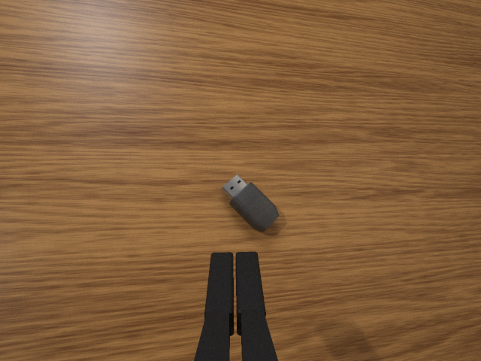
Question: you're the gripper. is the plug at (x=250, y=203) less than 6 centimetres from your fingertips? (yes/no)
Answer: No.

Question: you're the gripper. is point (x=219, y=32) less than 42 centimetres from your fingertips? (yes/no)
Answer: Yes.

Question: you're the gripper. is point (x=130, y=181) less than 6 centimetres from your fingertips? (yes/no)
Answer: No.

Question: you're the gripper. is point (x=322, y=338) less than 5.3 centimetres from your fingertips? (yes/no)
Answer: No.

